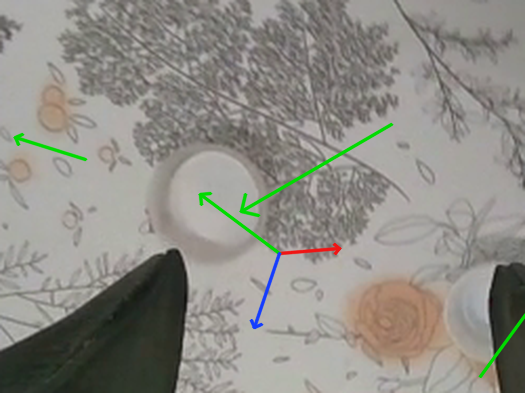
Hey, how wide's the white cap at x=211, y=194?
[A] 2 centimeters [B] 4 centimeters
[B] 4 centimeters
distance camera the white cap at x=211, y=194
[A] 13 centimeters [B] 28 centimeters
[B] 28 centimeters
